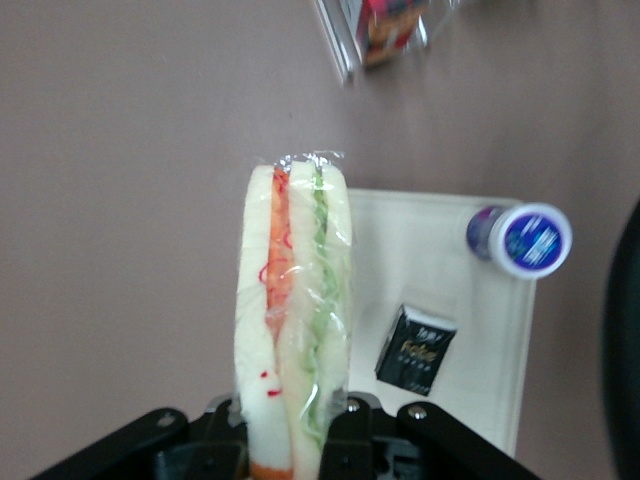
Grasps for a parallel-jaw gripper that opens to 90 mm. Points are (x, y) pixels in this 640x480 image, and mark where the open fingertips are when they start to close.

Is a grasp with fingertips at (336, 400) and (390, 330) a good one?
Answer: No

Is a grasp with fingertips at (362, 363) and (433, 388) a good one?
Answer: Yes

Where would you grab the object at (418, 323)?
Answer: [[371, 372], [433, 305]]

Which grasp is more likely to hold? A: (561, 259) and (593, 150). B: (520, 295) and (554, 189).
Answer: B

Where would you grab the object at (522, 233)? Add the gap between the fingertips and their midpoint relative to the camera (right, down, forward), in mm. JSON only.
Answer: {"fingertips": [[502, 283], [528, 191]], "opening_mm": 77, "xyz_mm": [155, -2, 312]}

